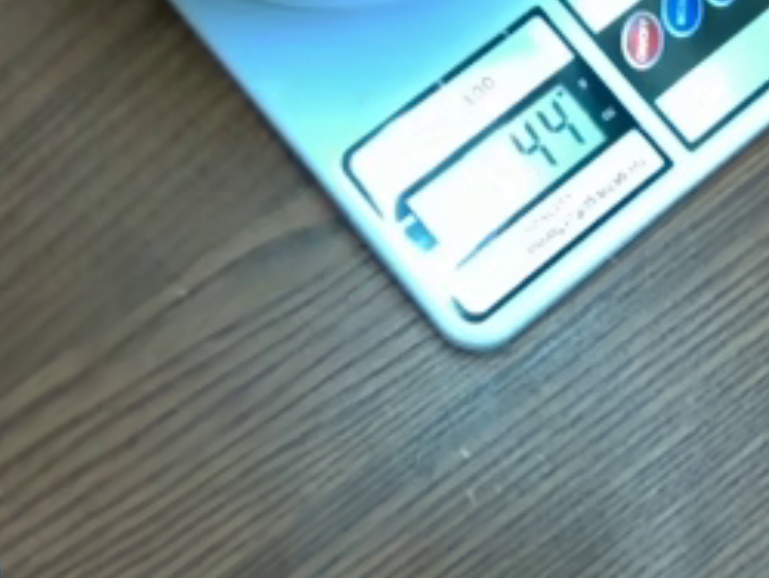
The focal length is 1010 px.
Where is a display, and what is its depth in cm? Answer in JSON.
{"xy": [535, 146], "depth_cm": 25.9}
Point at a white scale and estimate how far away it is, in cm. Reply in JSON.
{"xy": [514, 78], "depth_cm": 26.2}
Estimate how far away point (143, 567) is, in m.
0.251
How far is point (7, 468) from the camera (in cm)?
25.7
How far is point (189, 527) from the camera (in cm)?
25.3
